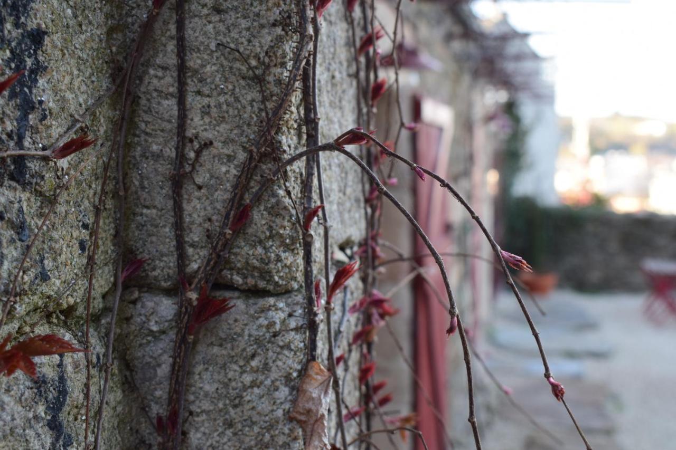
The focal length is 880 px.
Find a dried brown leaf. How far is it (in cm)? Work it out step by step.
Position in the image: (313, 406)
Edge pixels: (313, 449), (314, 361)
Apparent size = sqrt((314 - 313)^2 + (449 - 361)^2) = 88 px
Physical size: about 7.1 cm
Depth = focal length * physical size / apparent size = 880 * 7.1 / 88 = 71.0 cm
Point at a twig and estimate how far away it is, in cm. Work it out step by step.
Position in the image: (326, 264)
Edge pixels: (316, 13), (343, 446)
Apparent size = sqrt((343 - 316)^2 + (446 - 13)^2) = 434 px
Physical size: about 36.0 cm
Depth = focal length * physical size / apparent size = 880 * 36.0 / 434 = 73.0 cm
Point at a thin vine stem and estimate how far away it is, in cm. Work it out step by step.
Position in the image: (417, 230)
Edge pixels: (322, 144), (479, 449)
Apparent size = sqrt((479 - 322)^2 + (449 - 144)^2) = 343 px
Physical size: about 24.8 cm
Depth = focal length * physical size / apparent size = 880 * 24.8 / 343 = 63.6 cm
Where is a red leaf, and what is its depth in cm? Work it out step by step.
Position in the image: (45, 346)
Edge pixels: (12, 346), (86, 350)
Apparent size = sqrt((86 - 12)^2 + (350 - 346)^2) = 74 px
Physical size: about 4.9 cm
Depth = focal length * physical size / apparent size = 880 * 4.9 / 74 = 58.3 cm
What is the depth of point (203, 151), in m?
0.699
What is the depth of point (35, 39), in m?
0.619
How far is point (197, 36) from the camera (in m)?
0.697
